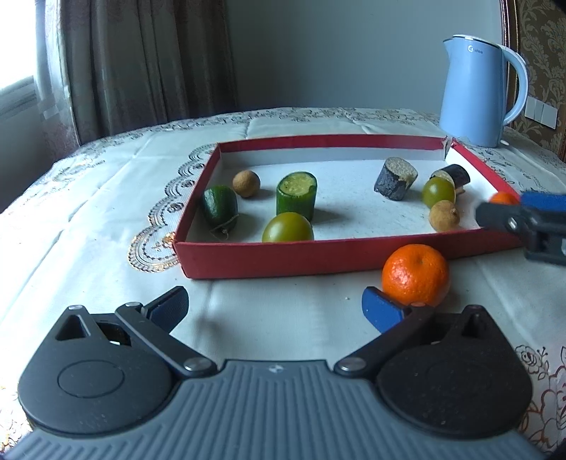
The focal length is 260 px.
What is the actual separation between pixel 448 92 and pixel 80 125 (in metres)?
0.94

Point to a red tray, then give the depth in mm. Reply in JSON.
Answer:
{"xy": [283, 258], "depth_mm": 161}

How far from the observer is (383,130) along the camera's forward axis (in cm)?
43.4

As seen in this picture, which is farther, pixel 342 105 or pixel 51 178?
pixel 342 105

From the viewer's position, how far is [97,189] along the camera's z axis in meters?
0.32

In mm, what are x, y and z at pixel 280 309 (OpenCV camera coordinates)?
(3, 52, 155)

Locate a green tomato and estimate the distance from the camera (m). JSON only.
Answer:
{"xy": [438, 192], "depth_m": 0.208}

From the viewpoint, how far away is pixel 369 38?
86.9 centimetres

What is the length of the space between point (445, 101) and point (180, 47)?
103.4cm

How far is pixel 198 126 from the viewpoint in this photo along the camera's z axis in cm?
51.5

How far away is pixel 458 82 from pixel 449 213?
0.41 meters

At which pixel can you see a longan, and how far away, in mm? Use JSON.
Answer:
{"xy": [247, 183], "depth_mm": 247}

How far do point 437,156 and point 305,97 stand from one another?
96.0 cm

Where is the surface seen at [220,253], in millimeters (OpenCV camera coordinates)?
(-33, 17, 158)

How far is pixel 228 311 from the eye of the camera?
156 millimetres

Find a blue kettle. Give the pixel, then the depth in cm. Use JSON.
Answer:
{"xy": [474, 92], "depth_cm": 36.1}

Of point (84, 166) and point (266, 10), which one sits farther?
point (266, 10)

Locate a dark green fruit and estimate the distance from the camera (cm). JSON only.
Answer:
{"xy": [219, 206], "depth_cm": 20.4}

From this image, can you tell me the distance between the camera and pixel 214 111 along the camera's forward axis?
1.17 meters

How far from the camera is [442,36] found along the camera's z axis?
2.348 feet

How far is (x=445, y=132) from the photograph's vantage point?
45.0 cm

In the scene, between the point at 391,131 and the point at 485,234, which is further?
the point at 391,131
